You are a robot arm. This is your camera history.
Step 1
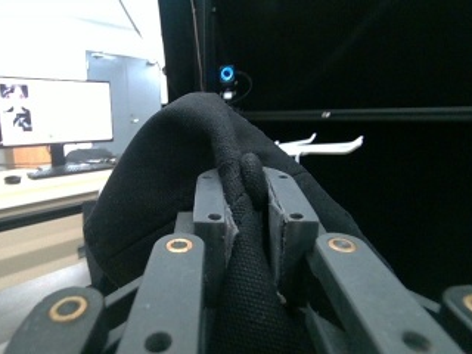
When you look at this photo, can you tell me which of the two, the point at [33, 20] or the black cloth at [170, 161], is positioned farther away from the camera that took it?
The point at [33, 20].
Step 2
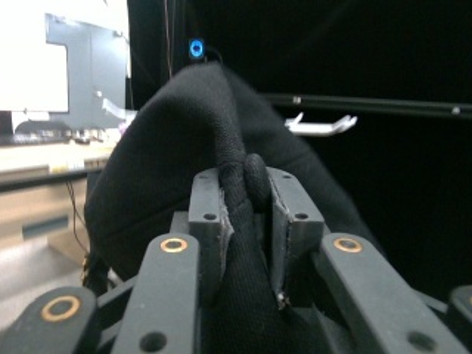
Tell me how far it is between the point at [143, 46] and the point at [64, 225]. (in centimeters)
96 cm.
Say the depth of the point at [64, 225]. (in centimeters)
156 cm.
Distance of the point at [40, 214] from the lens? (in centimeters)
145 cm.
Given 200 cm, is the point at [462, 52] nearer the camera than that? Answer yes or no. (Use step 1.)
Yes.
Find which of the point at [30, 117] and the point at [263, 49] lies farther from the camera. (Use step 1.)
The point at [30, 117].
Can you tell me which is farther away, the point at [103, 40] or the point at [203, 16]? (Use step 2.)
The point at [103, 40].
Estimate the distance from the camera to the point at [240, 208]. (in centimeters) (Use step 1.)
10 cm.
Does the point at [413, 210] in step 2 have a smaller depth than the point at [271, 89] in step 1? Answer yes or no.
Yes.
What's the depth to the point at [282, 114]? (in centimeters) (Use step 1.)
139 cm.
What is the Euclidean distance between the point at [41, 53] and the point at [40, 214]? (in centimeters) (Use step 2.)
88 cm.
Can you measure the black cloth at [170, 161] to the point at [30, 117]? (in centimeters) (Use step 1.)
190 cm.
